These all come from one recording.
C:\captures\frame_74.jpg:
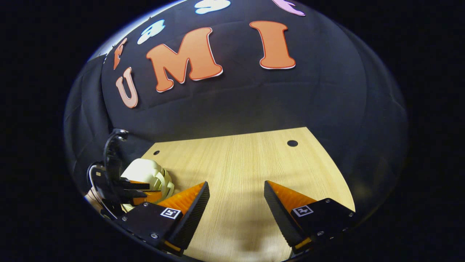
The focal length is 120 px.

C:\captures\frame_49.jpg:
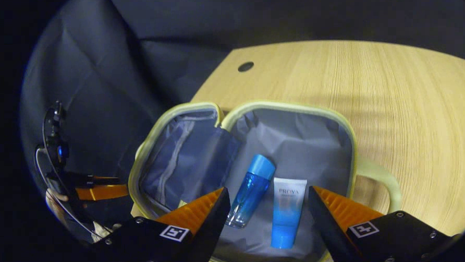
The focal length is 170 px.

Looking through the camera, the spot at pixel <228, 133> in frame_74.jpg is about 67 centimetres away.
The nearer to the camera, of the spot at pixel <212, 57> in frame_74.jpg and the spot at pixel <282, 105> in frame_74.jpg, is the spot at pixel <212, 57> in frame_74.jpg.
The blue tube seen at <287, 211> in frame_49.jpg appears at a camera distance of 21 centimetres.
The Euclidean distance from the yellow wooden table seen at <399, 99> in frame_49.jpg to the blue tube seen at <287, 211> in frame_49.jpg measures 33 centimetres.
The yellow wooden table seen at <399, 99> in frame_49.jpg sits 21 centimetres from the camera.
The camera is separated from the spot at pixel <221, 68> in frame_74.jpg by 42 centimetres.
